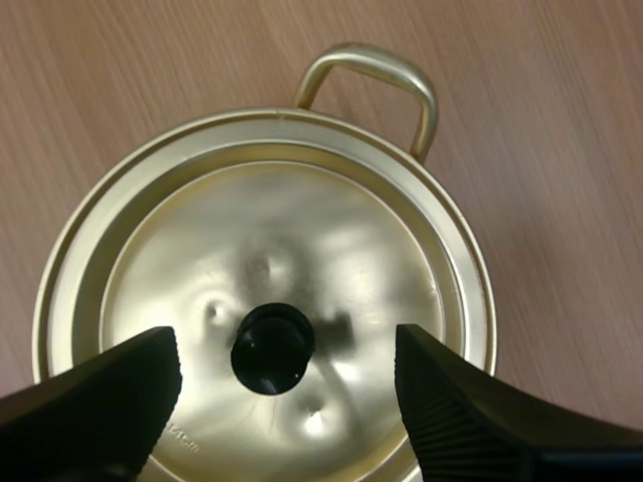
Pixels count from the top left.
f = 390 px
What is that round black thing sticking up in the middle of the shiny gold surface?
It's the knob for lifting the lid.
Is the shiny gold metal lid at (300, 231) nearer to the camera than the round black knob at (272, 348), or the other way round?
the round black knob
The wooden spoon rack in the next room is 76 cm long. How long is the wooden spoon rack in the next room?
76 cm long
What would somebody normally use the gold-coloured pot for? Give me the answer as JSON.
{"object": "gold-coloured pot", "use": "cooking food such as noodles, soups or stews"}
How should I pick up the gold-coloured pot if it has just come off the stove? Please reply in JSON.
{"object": "gold-coloured pot", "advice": "Use oven gloves or a thick cloth, since the metal handle may be hot, and keep the pot level."}
